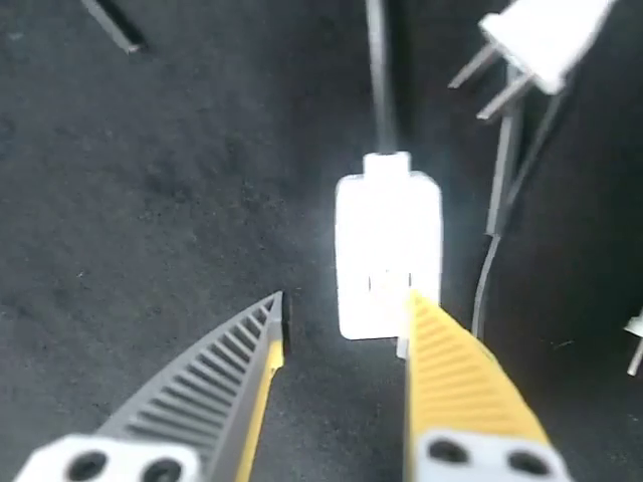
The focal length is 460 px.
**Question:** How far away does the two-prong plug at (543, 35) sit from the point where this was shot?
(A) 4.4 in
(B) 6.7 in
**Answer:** (A)

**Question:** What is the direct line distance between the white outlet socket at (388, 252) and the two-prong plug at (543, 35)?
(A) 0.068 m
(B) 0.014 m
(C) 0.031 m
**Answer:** (A)

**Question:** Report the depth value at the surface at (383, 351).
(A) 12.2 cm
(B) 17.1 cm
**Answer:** (B)

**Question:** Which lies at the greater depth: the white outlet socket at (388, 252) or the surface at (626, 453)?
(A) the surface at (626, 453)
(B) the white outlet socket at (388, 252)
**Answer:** (A)

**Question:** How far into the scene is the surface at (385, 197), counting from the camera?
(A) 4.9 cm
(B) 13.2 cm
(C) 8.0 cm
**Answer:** (B)

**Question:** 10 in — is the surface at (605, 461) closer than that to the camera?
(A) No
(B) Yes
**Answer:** (B)

